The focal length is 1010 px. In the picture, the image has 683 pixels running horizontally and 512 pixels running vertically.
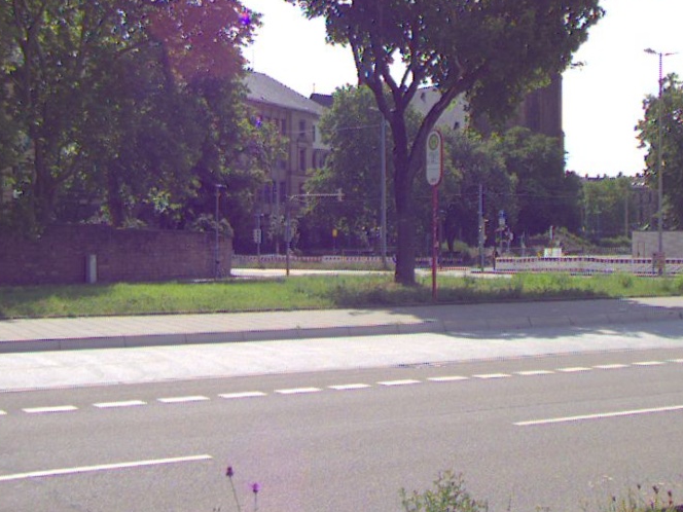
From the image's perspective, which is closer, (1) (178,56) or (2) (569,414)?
(2) (569,414)

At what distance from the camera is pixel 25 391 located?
10.3 meters

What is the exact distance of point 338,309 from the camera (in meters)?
18.4

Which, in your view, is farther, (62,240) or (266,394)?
(62,240)

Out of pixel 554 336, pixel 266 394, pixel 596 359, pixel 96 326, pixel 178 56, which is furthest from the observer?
pixel 178 56

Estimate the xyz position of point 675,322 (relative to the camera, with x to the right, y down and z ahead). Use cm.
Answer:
(607, 116, 1906)

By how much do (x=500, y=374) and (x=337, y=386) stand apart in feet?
7.30

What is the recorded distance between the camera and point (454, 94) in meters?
28.2

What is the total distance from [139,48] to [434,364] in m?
25.3

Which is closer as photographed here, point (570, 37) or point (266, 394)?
point (266, 394)

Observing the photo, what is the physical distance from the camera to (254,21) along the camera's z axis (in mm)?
39241

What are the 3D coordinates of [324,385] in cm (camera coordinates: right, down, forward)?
(-19, 133, 1088)

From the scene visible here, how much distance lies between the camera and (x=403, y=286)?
2206cm

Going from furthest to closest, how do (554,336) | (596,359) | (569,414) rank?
(554,336) > (596,359) > (569,414)

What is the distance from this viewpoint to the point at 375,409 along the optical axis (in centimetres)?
907

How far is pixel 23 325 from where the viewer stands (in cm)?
1501

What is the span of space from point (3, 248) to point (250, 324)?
23.2m

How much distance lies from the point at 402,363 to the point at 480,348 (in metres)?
2.49

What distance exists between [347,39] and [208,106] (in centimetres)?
1842

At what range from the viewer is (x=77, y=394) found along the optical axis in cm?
1014

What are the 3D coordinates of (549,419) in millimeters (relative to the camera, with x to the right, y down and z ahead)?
(1686, 1285, 8471)

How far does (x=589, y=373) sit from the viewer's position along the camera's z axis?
1192 cm

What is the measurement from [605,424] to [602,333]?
919 centimetres
